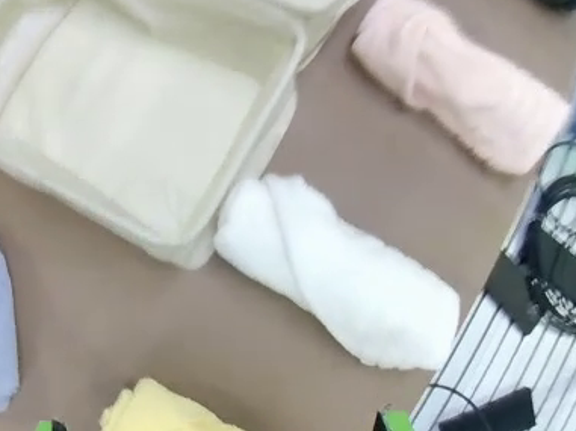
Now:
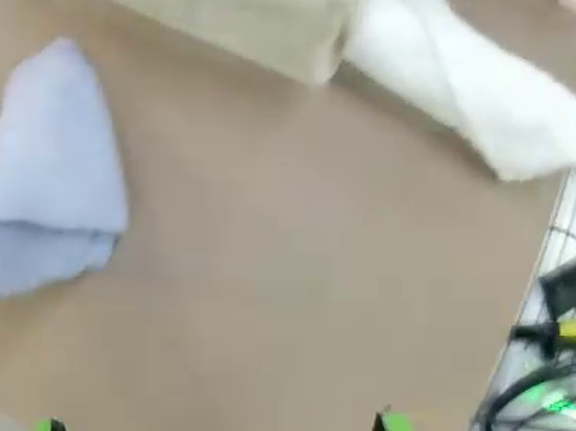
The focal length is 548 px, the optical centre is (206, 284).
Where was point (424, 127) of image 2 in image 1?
[294, 310]
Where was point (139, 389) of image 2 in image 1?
out of view
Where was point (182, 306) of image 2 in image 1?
out of view
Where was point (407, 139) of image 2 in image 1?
[275, 322]
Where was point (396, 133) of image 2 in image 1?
[265, 316]
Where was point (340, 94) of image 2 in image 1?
[216, 277]
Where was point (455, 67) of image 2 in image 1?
[309, 274]
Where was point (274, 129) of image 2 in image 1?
[150, 309]
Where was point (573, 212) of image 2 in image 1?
[491, 358]
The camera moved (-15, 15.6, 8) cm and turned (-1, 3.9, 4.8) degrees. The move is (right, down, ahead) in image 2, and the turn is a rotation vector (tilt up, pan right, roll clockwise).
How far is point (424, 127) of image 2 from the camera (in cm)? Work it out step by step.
Match in image 1: (294, 310)
Lens distortion: too large to triangulate
Estimated depth ≈ 46.9 cm
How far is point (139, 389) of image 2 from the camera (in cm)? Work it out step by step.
Match in image 1: out of view, so can't triangulate
Estimated depth ≈ 44.8 cm
